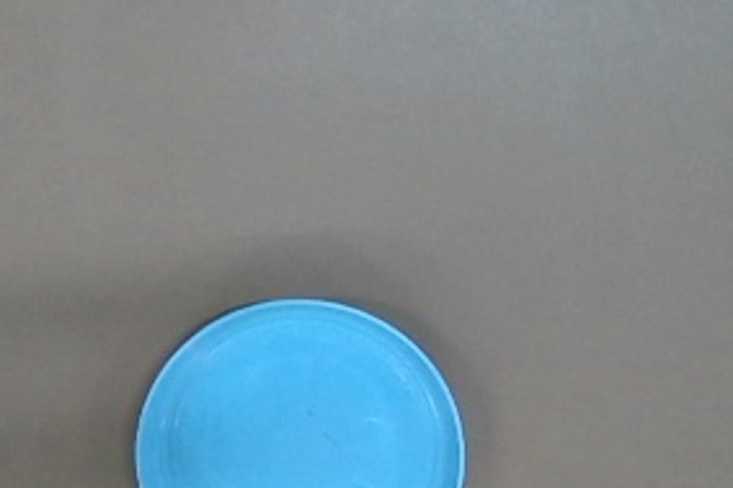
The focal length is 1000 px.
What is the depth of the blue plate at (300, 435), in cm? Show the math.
True size ≈ 19.7 cm
Opposite edges: (138, 455), (463, 455)
Size in the image = 463 − 138 = 325 px
Distance from the camera = focal length × true size / size in the image = 1000 × 19.7 / 325 = 60.6 cm
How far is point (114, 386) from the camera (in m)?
0.624
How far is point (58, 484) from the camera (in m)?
0.637
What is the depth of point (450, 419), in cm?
59.7
